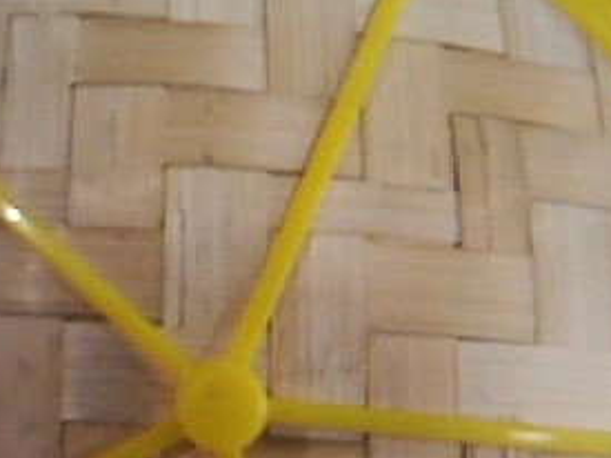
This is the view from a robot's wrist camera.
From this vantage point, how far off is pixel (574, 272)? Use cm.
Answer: Pixel (574, 272) sits about 19.7 centimetres away.
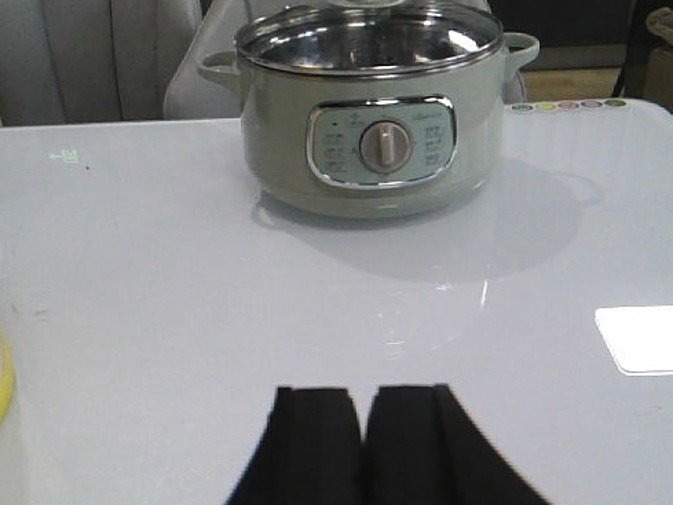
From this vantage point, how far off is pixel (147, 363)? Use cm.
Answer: Pixel (147, 363) sits about 45.9 centimetres away.
